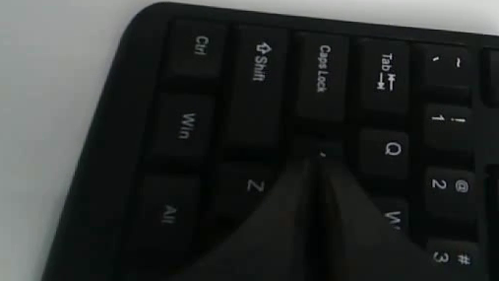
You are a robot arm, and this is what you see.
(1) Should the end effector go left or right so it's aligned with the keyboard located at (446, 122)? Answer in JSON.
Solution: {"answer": "right"}
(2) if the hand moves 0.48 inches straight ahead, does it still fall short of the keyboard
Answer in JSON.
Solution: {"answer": true}
